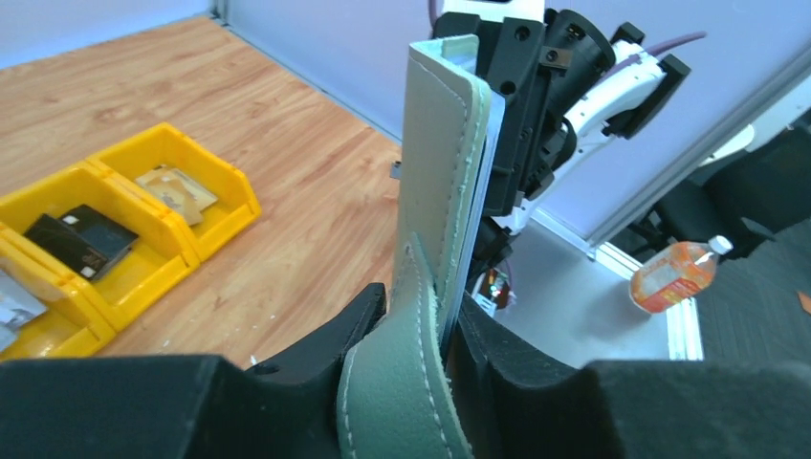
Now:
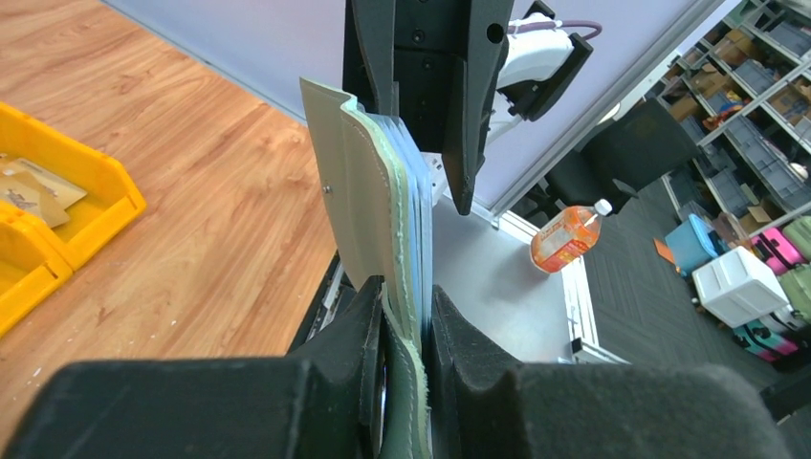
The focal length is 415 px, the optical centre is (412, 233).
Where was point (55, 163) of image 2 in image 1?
[198, 173]
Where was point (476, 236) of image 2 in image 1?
[569, 267]
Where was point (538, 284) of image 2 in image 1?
[638, 324]
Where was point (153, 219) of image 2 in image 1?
[265, 225]
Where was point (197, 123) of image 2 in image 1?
[310, 144]
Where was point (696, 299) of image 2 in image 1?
out of view
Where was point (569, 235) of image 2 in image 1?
[676, 273]
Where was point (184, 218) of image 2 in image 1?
[290, 226]
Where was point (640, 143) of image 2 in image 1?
[780, 178]
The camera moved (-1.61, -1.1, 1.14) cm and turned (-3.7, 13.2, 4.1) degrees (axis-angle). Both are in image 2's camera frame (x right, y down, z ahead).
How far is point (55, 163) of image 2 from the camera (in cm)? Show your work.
In image 1: (198, 173)
Lens distortion: small
Without the rotation = (198, 173) rotated by (3.7, -13.2, -4.1) degrees = (48, 155)
Disparity in y = 155 - 163 = -8 px, too small to triangulate
Estimated depth ~ 49.5 cm
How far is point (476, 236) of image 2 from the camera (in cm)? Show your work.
In image 1: (569, 267)
Lens distortion: small
Without the rotation = (569, 267) rotated by (3.7, -13.2, -4.1) degrees = (468, 232)
Disparity in x = 468 - 476 = -8 px, too small to triangulate
Estimated depth ~ 91.4 cm
